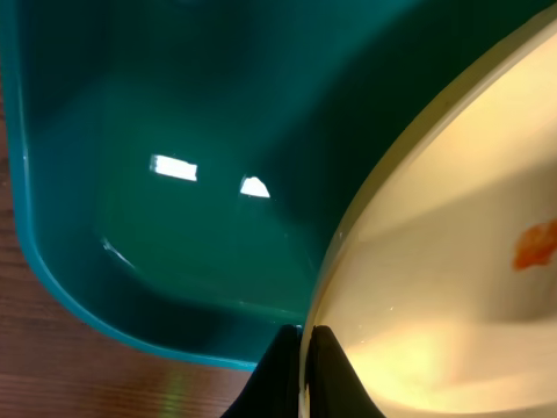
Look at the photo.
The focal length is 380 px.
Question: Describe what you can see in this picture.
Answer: A black gripper is at the rim of a cream-coloured bowl-like dish with an orange-red bit inside, next to a shiny teal tray on a dark wooden surface.

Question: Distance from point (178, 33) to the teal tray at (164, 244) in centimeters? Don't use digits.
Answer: Six centimetres.

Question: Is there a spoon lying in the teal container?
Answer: No, none is visible.

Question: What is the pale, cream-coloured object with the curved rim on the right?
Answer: A bowl or similar round dish

